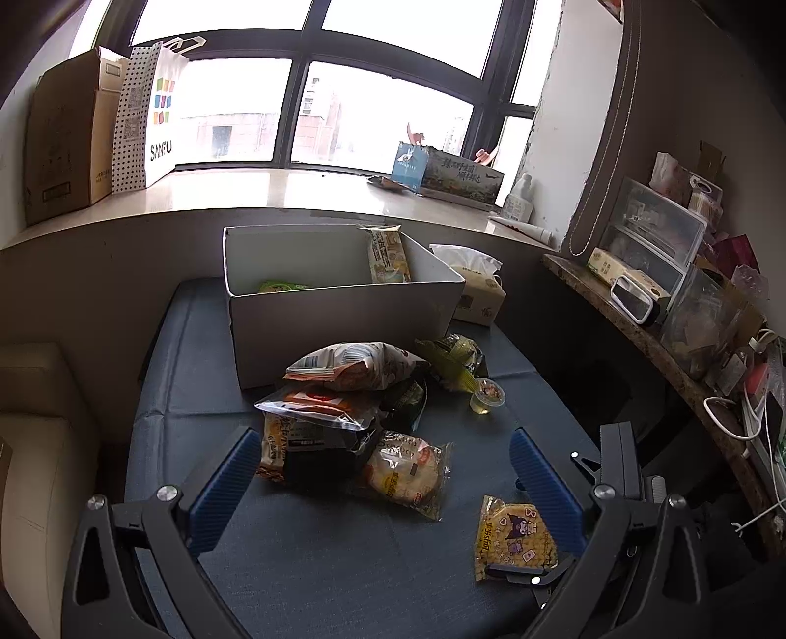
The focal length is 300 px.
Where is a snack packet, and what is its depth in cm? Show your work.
Pixel: (348, 364)
Opposite edges: (354, 342), (355, 389)
Size in the image = √((355 − 354)² + (389 − 342)²) = 47 px
Physical size ≈ 3.8 cm
Distance = focal length × physical size ÷ size in the image = 300 × 3.8 ÷ 47 = 24.3 cm
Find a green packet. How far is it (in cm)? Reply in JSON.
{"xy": [268, 282], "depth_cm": 43.1}
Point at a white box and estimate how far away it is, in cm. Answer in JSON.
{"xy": [276, 329], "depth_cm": 28.6}
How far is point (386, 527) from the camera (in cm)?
22.9
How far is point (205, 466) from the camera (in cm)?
7.8
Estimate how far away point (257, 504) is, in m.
0.22
